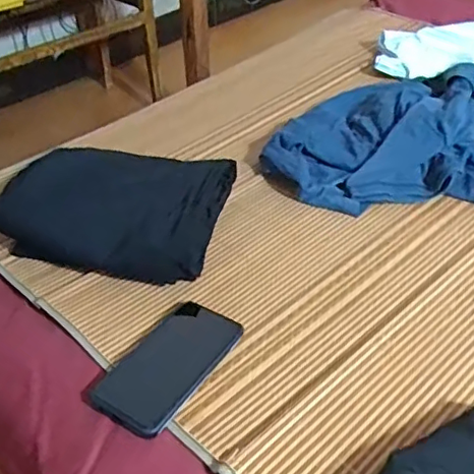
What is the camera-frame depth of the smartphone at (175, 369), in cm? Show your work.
Edges: (212, 310), (116, 423)
Real span across the line of sight ≈ 14.5 cm
Span in pixels = √((212 - 116)² + (423 - 310)²) = 148 px
Focal length ≈ 590 px
Depth = focal length · real span / span in pixels = 590 · 14.5 / 148 = 57.8 cm
